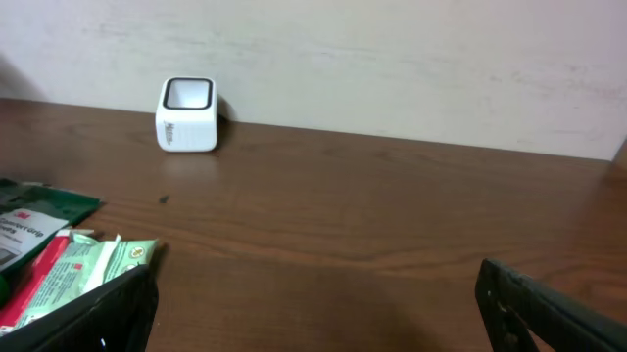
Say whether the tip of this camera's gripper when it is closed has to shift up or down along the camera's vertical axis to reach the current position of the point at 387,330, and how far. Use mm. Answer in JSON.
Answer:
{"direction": "down", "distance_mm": 96}

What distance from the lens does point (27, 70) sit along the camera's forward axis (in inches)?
23.64

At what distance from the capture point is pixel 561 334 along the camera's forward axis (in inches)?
2.54

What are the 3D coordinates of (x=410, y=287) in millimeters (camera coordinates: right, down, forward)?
(97, 109, 305)

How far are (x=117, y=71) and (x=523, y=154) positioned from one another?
78.2 cm

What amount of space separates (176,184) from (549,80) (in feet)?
2.06

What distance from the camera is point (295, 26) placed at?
1.731 feet

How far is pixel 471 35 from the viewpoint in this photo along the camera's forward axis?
1.694ft

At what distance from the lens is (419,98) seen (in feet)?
1.88

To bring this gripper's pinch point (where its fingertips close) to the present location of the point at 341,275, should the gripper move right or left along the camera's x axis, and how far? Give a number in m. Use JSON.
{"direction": "right", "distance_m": 0.030}

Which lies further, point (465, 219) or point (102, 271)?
point (465, 219)

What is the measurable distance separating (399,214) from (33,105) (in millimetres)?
701

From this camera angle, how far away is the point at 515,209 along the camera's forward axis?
437 mm

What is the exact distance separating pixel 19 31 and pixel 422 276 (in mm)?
770

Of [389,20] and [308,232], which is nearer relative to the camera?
[308,232]

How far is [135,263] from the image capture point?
0.900 feet

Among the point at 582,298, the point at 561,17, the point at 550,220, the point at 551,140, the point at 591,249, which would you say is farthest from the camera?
the point at 551,140

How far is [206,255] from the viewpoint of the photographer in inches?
12.59

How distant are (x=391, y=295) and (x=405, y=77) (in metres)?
0.40

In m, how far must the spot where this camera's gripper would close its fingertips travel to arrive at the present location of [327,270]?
0.23

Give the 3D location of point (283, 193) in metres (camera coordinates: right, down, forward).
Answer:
(-0.036, 0.025, 0.424)

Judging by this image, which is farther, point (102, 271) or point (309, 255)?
point (309, 255)

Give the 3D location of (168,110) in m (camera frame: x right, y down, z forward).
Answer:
(-0.210, -0.095, 0.469)

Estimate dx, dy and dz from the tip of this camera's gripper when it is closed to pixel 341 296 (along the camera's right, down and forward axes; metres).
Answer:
(0.028, 0.077, 0.196)

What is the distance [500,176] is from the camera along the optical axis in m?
0.52

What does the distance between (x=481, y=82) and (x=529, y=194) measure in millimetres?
208

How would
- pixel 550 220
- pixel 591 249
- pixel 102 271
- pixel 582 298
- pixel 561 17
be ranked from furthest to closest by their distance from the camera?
pixel 561 17
pixel 550 220
pixel 591 249
pixel 582 298
pixel 102 271
